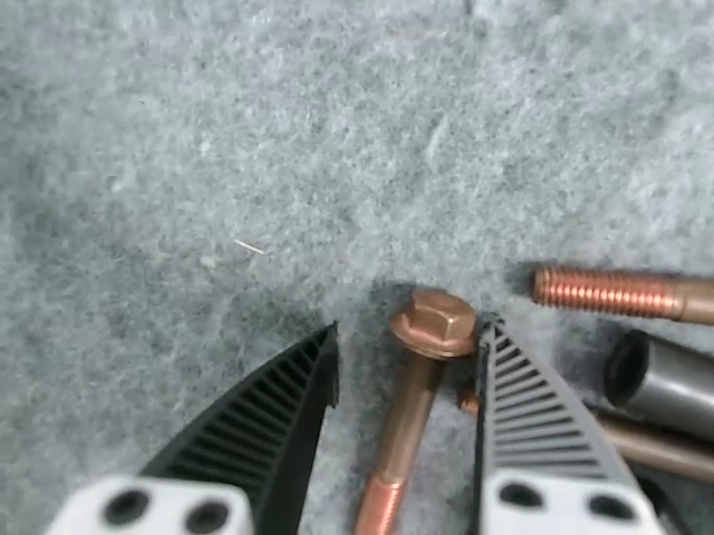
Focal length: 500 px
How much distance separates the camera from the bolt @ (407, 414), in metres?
0.121
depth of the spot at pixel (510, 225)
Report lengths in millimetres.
110
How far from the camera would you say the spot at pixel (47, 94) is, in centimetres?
11.1
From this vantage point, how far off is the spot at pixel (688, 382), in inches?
4.2
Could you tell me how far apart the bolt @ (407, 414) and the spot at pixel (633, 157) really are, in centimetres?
7.5
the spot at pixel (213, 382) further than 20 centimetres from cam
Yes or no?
no
